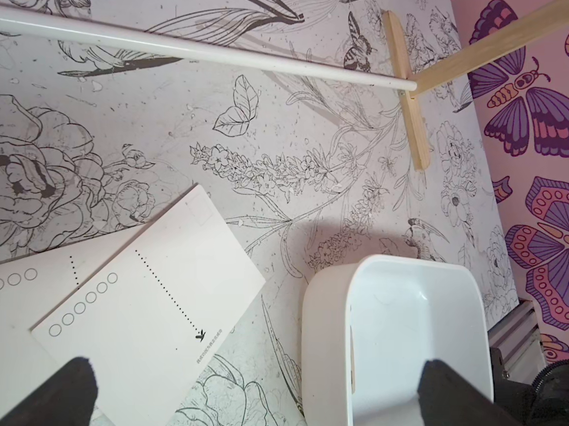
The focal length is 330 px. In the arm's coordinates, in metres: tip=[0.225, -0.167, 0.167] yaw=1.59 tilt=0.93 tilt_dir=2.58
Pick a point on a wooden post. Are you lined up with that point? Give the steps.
Wooden post: at (540, 23)
Where the gripper would land if it went straight down: (118, 326)
Error right in the image ~ 0.353 m
Error up in the image ~ 0.275 m
Image right, in the arm's axes = (cos(yaw), sin(yaw)) = (cos(1.59), sin(1.59)) = (-0.019, 1.000)
Image up, in the arm's axes = (-sin(yaw), cos(yaw)) = (-1.000, -0.019)
Move = error right * image right + error up * image up = 0.353 * (-0.019, 1.000) + 0.275 * (-1.000, -0.019) = (-0.282, 0.348) m
New position = tip + move = (0.225, -0.167) + (-0.282, 0.348) = (-0.057, 0.181) m
Distance to move = sqrt((-0.282)**2 + 0.348**2) = 0.448 m
Lined up (within 0.02 m)? 0.448 >= 0.02, so no
